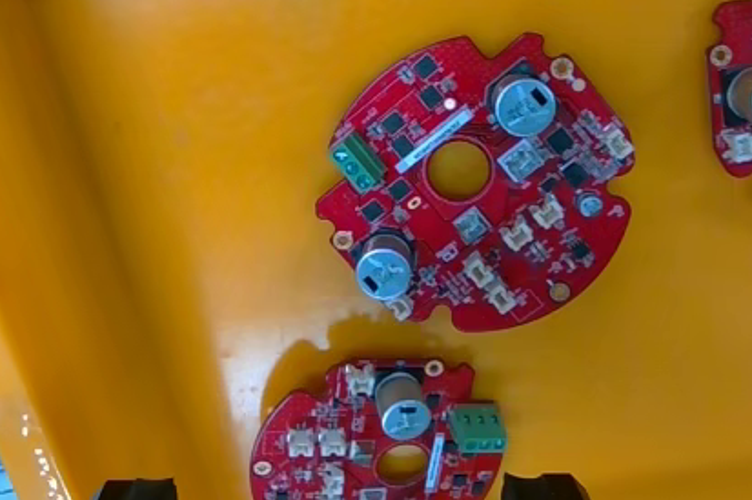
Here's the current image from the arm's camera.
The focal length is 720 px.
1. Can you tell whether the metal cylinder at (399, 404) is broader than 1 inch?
no
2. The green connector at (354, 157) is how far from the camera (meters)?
0.205 meters from the camera.
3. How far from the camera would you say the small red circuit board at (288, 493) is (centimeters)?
It's roughly 25.1 centimeters from the lens.
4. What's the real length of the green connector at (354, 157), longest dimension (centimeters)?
I'd say 1.6 centimeters.
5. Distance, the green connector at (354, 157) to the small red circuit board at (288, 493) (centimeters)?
It comes to 12.9 centimeters.
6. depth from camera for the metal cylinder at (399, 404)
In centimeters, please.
It's about 22.4 centimeters away.
